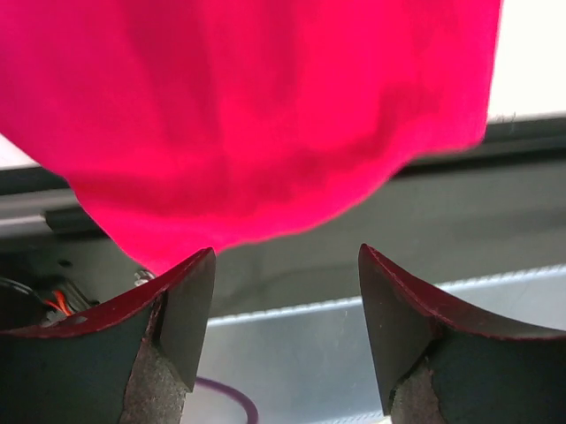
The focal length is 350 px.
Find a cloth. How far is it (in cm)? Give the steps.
Pixel: (218, 124)
Opposite edges: (6, 136), (481, 136)
Size in pixels = 481 - 6 = 475 px
Actual size ≈ 21.2 cm
Depth = focal length · actual size / size in pixels = 350 · 21.2 / 475 = 15.6 cm
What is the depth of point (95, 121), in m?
0.14
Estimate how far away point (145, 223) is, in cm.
17.7
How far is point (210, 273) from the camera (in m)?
0.14
